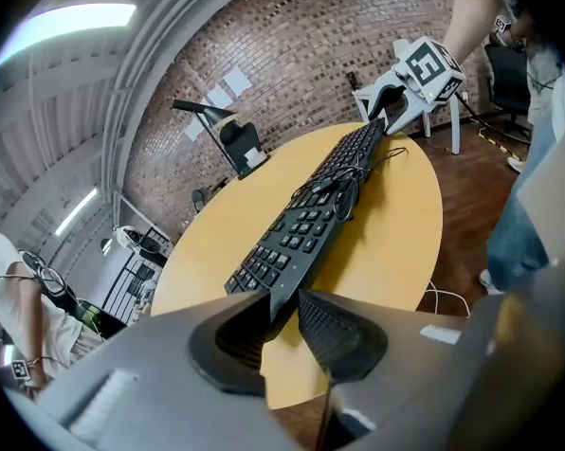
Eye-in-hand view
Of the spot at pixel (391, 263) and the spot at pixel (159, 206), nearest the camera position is the spot at pixel (391, 263).
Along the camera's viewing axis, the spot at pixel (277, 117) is 142 cm out.
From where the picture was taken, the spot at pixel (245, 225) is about 34 cm away.
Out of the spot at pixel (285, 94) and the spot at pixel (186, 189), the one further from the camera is the spot at pixel (186, 189).
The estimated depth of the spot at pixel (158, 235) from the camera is 377 cm.
